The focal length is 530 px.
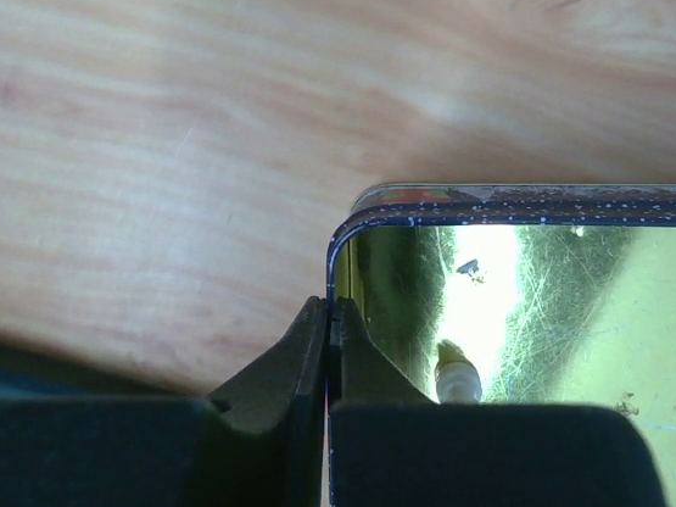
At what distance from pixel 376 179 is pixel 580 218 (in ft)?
0.220

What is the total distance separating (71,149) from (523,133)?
0.492ft

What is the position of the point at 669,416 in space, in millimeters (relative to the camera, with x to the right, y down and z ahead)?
(118, 58, 182)

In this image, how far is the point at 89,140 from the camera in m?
0.176

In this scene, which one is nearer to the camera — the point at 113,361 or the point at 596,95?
the point at 596,95

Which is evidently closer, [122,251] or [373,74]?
[373,74]

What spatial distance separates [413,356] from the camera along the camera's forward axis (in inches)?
7.20

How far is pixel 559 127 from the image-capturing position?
16.5 centimetres

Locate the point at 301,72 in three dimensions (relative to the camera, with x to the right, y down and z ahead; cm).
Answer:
(-1.2, -5.8, 16.6)

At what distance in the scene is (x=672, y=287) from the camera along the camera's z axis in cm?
16.9

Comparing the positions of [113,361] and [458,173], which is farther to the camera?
[113,361]

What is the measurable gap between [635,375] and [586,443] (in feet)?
0.572

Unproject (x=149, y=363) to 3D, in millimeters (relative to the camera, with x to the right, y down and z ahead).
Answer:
(-70, 41, 197)

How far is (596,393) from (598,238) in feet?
0.187

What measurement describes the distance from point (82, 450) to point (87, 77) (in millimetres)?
168

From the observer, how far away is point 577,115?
16.4 centimetres

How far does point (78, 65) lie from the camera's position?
17.0cm

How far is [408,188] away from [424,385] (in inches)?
2.79

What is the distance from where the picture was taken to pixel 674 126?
162 millimetres

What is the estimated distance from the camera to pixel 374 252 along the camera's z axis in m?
0.172

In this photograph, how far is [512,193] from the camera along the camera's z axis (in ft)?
0.488
